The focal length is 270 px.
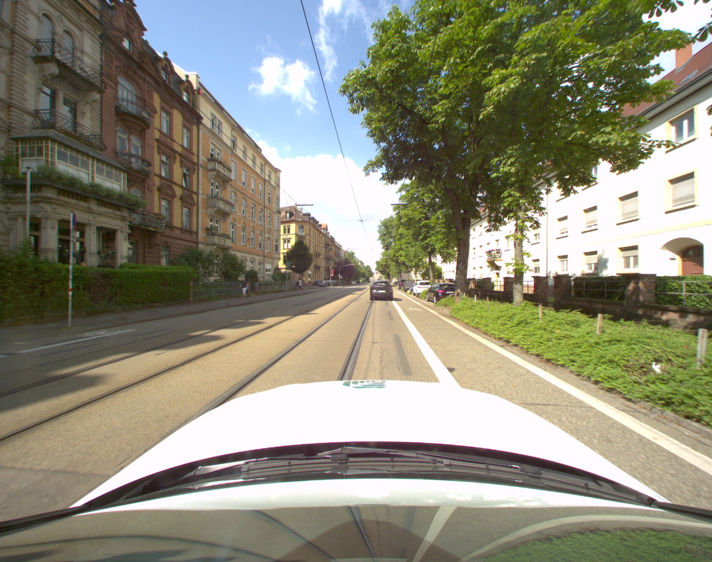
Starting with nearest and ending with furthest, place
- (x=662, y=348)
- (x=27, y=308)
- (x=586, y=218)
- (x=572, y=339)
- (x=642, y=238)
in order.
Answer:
(x=662, y=348), (x=572, y=339), (x=27, y=308), (x=642, y=238), (x=586, y=218)

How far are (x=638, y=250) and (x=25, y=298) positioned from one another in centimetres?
2717

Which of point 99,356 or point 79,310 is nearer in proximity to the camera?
point 99,356

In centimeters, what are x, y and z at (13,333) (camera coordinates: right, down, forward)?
(-989, 150, 758)

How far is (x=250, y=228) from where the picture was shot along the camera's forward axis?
36.4 metres

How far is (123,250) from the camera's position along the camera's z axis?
16266 millimetres

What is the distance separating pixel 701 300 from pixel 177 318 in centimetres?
1986

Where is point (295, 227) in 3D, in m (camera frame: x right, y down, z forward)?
(-15.33, -12.05, 62.80)

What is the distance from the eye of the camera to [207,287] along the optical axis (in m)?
20.9

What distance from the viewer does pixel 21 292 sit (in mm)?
8489

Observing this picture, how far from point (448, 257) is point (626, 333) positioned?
16.6 metres

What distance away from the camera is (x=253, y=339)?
6888 millimetres

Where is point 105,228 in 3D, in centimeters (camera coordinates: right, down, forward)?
(-1552, -303, 1620)

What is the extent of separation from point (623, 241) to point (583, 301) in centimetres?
853

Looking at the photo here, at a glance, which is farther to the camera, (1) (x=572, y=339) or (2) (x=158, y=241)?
(2) (x=158, y=241)

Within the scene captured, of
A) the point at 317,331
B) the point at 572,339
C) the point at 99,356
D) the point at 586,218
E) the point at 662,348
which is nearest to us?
the point at 662,348

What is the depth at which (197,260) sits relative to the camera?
19.8m

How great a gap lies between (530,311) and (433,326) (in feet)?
9.29

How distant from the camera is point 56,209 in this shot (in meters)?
12.8

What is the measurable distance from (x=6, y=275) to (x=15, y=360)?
5721 millimetres

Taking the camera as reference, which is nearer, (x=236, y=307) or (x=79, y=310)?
(x=79, y=310)

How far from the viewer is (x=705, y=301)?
9.41 meters

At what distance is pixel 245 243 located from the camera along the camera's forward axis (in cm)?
3508
